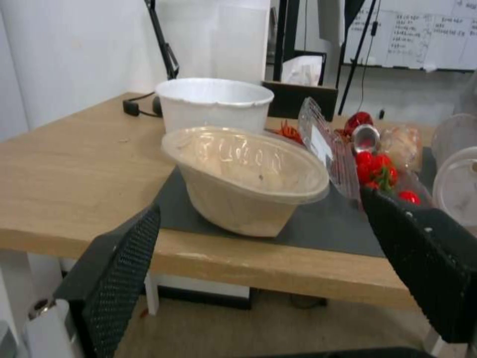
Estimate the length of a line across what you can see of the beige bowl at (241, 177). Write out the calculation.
Physical span: about 12.1 cm
Edge pixels: (231, 231), (251, 134)
Span in pixels = sqrt((251 - 231)^2 + (231 - 134)^2) = 99 px
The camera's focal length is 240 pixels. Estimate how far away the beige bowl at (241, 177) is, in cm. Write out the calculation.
Depth = focal length * physical span / span in pixels = 240 * 12.1 / 99 = 29.3 cm
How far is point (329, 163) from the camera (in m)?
0.379
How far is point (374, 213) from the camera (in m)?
0.106
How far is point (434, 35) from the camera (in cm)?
220.7
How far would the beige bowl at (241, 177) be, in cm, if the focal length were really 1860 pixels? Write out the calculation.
Depth = focal length * physical span / span in pixels = 1860 * 12.1 / 99 = 227.3 cm
